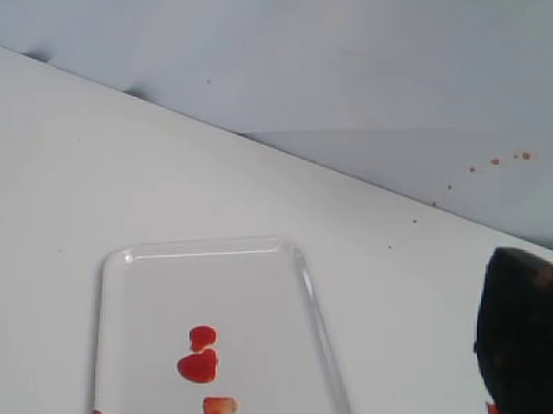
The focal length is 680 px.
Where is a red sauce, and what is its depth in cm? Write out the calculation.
Pixel: (197, 369)
Edge pixels: (177, 366), (216, 366)
Size in the image = 216 - 177 = 39 px
True size ≈ 3.1 cm
Distance from the camera = focal length · true size / size in the image = 680 · 3.1 / 39 = 54.1 cm
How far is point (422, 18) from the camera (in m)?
0.633
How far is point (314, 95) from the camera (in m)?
0.752
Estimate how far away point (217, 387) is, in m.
0.539
